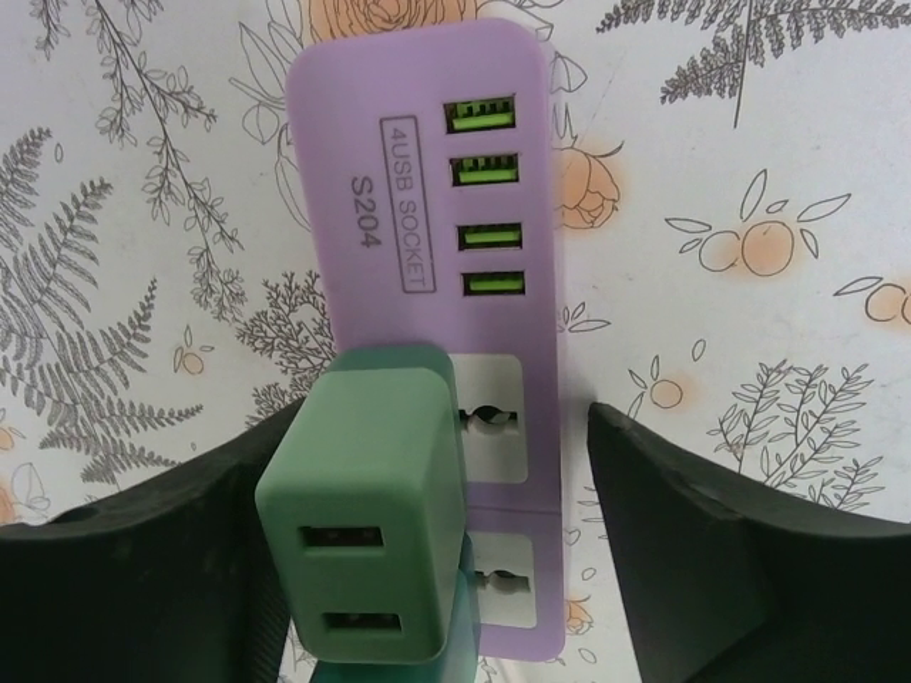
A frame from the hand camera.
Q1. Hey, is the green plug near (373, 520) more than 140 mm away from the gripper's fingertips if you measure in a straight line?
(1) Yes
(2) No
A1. (2) No

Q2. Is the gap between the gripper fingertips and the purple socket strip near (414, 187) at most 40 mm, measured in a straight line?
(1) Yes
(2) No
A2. (2) No

